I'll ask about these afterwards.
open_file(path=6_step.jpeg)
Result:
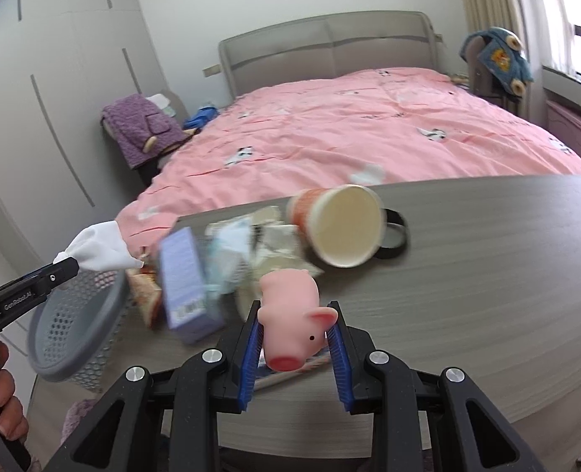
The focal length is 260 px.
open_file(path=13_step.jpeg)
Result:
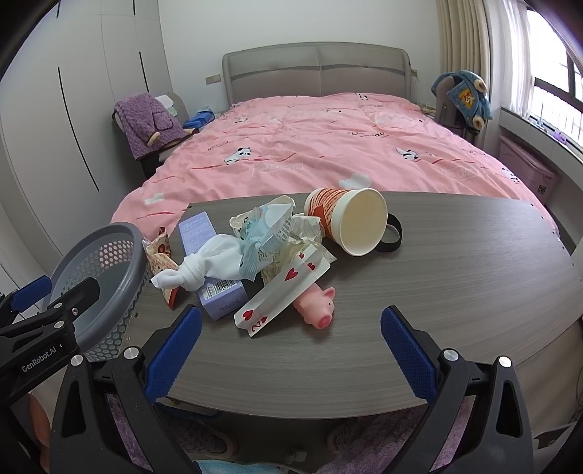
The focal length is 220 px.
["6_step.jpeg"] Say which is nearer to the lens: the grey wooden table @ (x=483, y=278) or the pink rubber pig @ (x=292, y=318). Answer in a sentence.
The pink rubber pig is in front.

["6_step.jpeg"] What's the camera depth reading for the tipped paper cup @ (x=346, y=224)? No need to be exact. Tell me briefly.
Around 22 cm.

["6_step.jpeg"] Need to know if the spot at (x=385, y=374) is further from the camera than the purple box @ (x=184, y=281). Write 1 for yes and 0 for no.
0

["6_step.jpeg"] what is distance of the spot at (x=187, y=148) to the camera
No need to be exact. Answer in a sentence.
It's 105 cm away.

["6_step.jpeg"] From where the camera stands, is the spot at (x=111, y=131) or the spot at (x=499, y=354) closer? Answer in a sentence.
The spot at (x=499, y=354) is nearer the lens.

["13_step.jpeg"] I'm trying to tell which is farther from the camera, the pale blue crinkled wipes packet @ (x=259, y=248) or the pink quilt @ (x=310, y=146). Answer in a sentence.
The pink quilt, it's more distant.

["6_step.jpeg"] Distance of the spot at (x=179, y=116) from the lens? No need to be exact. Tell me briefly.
Depth: 182 cm.

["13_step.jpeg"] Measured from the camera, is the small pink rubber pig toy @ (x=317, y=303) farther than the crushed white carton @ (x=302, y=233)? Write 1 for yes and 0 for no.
0

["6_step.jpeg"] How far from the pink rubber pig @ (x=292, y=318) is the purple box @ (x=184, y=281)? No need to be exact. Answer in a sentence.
My estimate is 18 cm.

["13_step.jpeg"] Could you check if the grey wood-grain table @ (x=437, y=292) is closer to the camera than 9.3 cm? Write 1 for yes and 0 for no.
0

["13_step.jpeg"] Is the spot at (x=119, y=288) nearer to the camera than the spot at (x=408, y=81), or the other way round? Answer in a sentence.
Pretty sure it's the spot at (x=119, y=288).

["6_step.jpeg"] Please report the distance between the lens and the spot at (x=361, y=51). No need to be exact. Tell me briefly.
Roughly 168 cm from the viewpoint.

